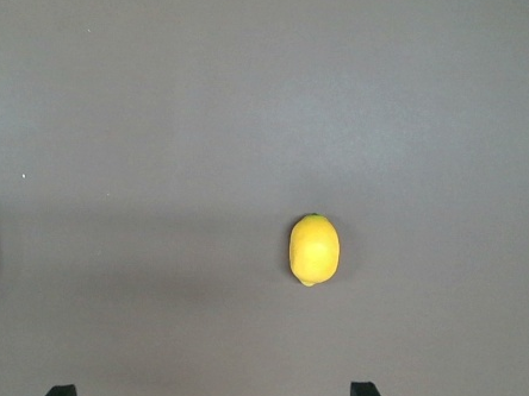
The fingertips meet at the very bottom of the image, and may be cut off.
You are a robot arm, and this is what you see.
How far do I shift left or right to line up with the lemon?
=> 99 mm right
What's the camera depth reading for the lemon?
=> about 556 mm
